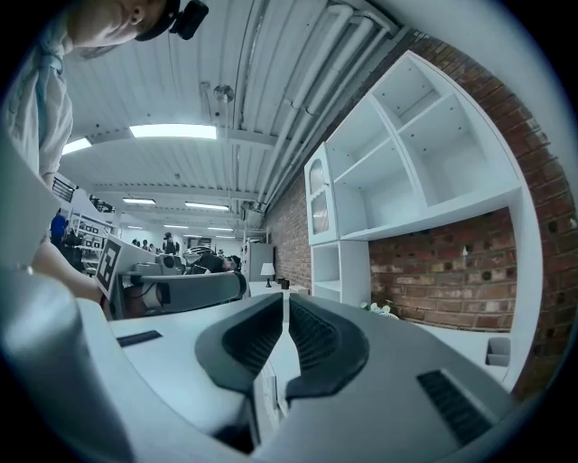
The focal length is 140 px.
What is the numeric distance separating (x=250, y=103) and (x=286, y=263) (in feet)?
7.726

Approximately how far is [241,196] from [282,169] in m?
1.753

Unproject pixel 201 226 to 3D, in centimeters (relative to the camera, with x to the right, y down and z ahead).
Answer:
(-271.4, -6.0, 389.9)

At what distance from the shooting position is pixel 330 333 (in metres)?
0.057

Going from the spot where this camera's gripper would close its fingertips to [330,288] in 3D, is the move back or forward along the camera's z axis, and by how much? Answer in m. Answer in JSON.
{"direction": "forward", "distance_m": 0.581}

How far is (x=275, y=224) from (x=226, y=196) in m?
1.472

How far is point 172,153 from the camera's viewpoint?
5.917 ft

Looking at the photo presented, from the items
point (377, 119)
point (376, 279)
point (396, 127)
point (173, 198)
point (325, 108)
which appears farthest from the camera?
point (173, 198)

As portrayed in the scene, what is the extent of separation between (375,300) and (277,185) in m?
2.259

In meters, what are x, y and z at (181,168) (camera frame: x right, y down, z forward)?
(-2.162, -1.222, 2.247)

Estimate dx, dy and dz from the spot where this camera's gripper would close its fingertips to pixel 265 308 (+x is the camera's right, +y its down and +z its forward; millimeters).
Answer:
(-9, 4, -18)

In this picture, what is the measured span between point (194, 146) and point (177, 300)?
2.602m

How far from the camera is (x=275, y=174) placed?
2157 millimetres

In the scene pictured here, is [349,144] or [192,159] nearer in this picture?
[349,144]

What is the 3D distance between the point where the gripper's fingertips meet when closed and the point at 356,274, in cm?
68.5

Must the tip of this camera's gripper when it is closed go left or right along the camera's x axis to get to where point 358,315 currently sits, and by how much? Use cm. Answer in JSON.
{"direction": "right", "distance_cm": 4.7}

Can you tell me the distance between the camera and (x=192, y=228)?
3898mm

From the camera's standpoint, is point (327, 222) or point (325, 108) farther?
point (325, 108)

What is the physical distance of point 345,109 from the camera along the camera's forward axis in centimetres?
99.1

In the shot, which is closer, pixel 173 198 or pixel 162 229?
pixel 173 198

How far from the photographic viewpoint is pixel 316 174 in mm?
898

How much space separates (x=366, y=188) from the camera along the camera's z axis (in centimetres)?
75.2

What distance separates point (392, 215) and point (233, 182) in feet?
10.068

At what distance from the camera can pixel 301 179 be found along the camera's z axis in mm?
1924

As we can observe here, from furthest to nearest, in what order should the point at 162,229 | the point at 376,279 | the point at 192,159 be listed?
the point at 162,229 → the point at 192,159 → the point at 376,279

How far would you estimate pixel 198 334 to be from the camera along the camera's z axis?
44mm

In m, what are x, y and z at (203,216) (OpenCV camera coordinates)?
(-2.506, -0.353, 3.686)
